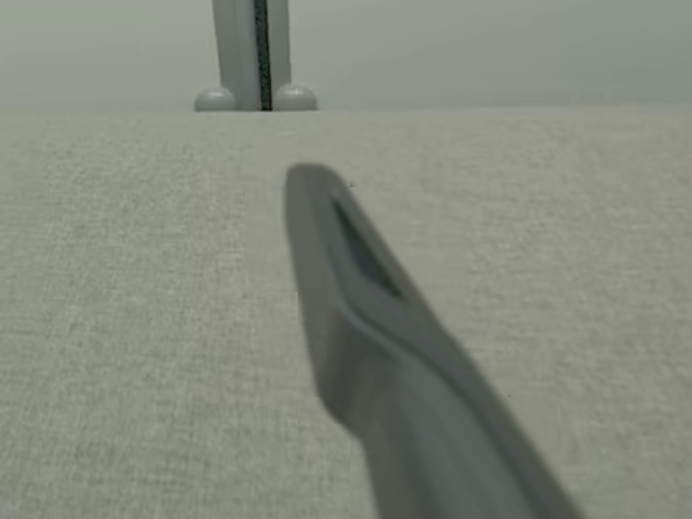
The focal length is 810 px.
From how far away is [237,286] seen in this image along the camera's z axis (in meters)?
0.291

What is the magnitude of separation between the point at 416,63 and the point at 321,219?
0.619 metres

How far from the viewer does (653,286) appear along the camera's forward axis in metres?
0.301

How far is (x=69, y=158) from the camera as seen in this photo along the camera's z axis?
0.377 meters

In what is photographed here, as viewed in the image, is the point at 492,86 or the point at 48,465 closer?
the point at 48,465

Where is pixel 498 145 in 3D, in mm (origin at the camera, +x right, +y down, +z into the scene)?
(67, -53, 387)

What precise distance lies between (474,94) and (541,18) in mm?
80

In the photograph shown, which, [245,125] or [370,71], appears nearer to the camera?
[245,125]

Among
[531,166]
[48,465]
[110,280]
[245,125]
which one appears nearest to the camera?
[48,465]

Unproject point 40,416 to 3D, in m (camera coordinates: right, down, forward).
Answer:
(-0.092, 0.049, 0.240)

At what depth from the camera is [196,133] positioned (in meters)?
0.405

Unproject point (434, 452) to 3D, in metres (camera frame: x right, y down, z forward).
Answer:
(0.007, 0.016, 0.075)

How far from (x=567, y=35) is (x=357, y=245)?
632mm

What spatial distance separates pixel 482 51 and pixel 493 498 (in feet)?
2.137

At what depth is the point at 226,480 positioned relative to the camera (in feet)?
0.749

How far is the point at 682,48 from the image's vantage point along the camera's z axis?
686 millimetres

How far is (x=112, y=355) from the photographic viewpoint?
262 millimetres

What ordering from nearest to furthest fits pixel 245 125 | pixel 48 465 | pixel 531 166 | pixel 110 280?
pixel 48 465, pixel 110 280, pixel 531 166, pixel 245 125

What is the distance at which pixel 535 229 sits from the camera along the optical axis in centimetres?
32.8

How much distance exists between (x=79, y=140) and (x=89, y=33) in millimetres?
321

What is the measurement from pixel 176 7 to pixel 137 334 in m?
0.463

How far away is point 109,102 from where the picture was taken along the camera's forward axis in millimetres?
711
